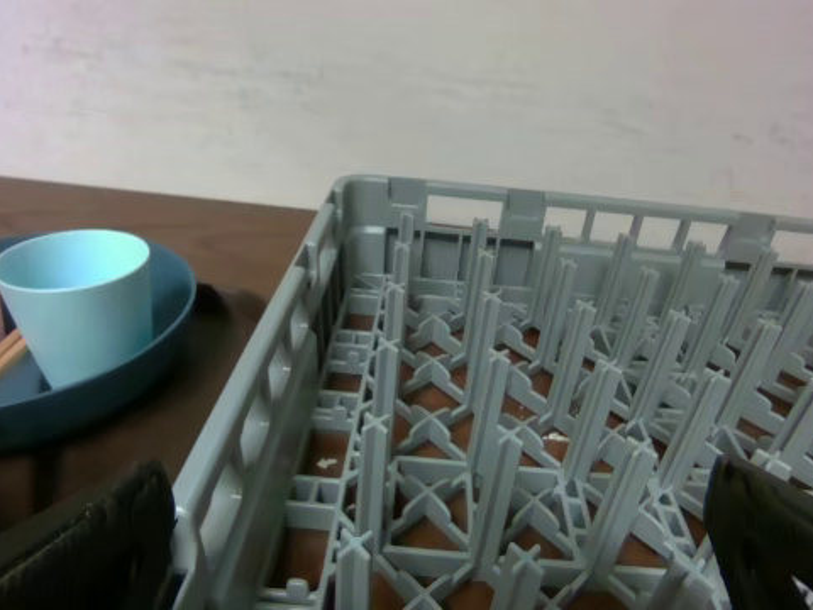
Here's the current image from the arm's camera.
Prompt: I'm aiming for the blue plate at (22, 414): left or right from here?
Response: left

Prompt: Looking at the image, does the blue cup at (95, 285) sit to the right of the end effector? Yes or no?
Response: no

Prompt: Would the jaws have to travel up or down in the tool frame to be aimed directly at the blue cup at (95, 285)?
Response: down

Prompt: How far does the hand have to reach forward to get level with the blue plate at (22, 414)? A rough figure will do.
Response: 15 centimetres

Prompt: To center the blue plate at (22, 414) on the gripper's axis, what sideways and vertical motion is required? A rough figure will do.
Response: left by 20 centimetres, down by 9 centimetres

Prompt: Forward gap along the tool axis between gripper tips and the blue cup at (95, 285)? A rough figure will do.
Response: 18 centimetres

